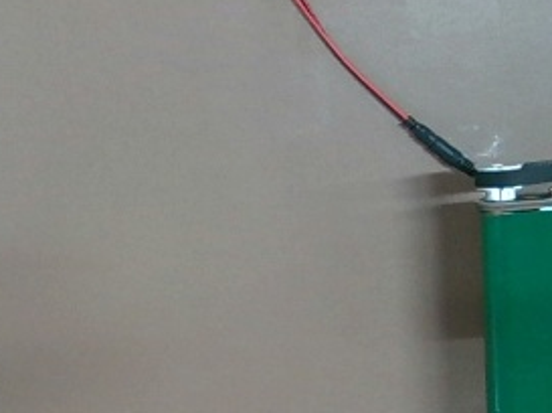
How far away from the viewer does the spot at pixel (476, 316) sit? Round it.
58 centimetres.
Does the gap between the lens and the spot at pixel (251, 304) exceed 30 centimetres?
Yes.
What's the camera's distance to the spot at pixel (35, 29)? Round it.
51 centimetres.
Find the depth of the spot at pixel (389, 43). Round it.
54 centimetres.
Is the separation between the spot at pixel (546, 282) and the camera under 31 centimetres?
No.
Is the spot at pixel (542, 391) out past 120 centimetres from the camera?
No.
